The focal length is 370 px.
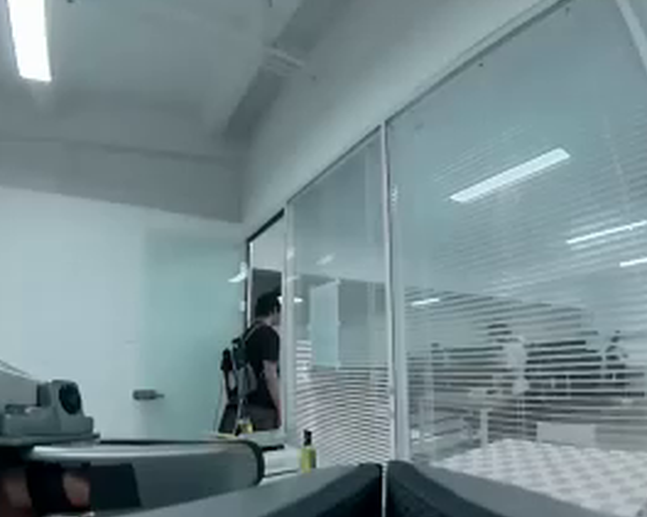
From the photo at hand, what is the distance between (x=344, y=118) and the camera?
1.910 m

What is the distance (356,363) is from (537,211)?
99.3 centimetres

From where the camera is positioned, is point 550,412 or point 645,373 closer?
point 645,373

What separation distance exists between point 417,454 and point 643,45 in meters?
1.458

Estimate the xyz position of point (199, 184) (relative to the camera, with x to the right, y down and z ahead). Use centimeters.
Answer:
(-105.5, -62.3, 311.5)

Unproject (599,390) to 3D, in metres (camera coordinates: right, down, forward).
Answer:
(0.657, 0.319, 0.709)

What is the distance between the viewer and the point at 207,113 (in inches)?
120.73

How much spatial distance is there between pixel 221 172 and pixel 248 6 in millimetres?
1439

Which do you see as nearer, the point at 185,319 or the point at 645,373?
the point at 645,373

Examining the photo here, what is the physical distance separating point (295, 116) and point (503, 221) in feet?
6.041

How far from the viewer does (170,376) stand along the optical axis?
2664 millimetres

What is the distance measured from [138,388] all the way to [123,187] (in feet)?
5.122

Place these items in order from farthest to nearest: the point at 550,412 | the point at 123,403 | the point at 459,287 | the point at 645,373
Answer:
the point at 123,403
the point at 459,287
the point at 550,412
the point at 645,373

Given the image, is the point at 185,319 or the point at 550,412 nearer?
the point at 550,412

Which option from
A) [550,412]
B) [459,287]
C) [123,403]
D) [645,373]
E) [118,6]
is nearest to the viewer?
[645,373]

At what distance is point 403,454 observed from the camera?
126.5 centimetres

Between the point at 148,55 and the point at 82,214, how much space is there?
128.4cm

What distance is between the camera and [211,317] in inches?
113.83

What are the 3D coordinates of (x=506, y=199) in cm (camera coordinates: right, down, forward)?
(54.5, -18.4, 102.4)

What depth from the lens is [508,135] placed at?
1.034m

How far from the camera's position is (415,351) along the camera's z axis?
129.2 cm

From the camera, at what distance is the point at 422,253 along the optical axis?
131.7cm

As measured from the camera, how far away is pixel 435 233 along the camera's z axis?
127.3cm
